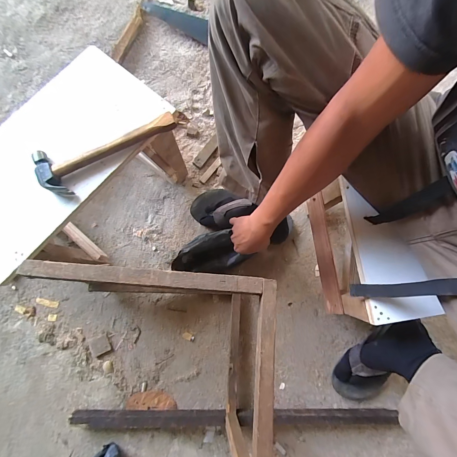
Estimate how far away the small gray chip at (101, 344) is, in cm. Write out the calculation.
Edges: (89, 350), (110, 342)
Physical size across the view ≈ 5.6 cm
Size in pixels = √((110 - 89)² + (350 - 342)²) = 22 px
Focal length ≈ 260 px
Distance = focal length × physical size / size in pixels = 260 × 5.6 / 22 = 66.2 cm
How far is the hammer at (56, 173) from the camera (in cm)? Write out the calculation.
Edges: (34, 168), (177, 125)
Physical size across the view ≈ 26.1 cm
Size in pixels = √((177 - 34)² + (168 - 125)²) = 149 px
Distance = focal length × physical size / size in pixels = 260 × 26.1 / 149 = 45.5 cm
